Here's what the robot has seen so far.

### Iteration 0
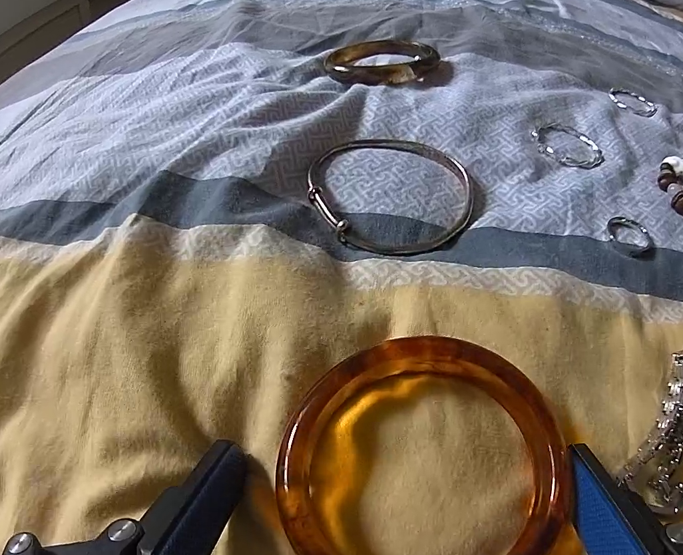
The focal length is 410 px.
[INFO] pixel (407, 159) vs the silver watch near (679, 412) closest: silver watch near (679, 412)
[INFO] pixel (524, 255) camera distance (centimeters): 13.8

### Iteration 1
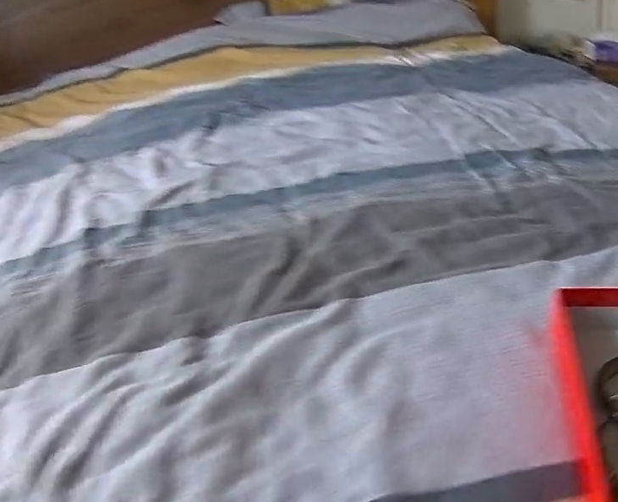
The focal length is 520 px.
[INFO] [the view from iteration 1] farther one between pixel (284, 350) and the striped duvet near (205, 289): striped duvet near (205, 289)
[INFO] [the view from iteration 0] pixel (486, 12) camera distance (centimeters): 34.1
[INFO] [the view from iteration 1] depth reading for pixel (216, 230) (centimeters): 55.9
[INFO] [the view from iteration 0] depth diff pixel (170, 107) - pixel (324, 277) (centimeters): 9.1
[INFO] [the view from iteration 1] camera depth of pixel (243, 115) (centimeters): 95.1
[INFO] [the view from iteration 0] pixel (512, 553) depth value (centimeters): 7.5
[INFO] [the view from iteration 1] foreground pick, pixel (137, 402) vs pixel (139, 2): pixel (137, 402)
